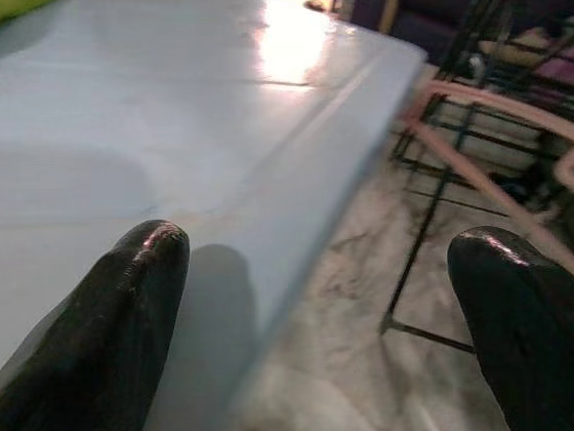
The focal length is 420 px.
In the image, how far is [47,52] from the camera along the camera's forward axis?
22.1cm

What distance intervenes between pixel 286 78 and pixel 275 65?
0.026 m

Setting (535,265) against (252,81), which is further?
(252,81)

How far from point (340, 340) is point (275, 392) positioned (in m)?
0.206

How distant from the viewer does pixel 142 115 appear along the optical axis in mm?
190

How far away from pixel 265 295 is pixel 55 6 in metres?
0.274

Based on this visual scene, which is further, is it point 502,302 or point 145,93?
point 145,93

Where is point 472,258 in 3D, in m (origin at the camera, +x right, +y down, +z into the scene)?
(0.042, 0.010, 0.093)

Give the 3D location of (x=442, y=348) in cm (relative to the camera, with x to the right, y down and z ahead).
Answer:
(38.5, 32.9, 101.6)

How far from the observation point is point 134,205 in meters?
0.135

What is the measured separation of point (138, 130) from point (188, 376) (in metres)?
0.121

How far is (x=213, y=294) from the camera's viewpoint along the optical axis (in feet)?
0.350

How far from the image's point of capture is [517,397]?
7.4 cm

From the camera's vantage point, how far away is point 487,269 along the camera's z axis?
0.086m

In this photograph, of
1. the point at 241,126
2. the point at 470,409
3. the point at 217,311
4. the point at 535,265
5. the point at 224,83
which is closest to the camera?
the point at 535,265

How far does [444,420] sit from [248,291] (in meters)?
0.947

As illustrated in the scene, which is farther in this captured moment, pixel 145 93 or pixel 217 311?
pixel 145 93

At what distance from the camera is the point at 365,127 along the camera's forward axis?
0.237 metres

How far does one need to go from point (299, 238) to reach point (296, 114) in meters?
0.119

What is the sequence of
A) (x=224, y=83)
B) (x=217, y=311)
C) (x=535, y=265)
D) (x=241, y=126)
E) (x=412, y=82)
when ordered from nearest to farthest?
1. (x=535, y=265)
2. (x=217, y=311)
3. (x=241, y=126)
4. (x=224, y=83)
5. (x=412, y=82)

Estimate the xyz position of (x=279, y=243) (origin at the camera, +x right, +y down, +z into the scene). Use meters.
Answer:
(-0.002, 0.009, 0.132)

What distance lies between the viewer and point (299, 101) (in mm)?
253

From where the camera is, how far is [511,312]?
0.251 ft
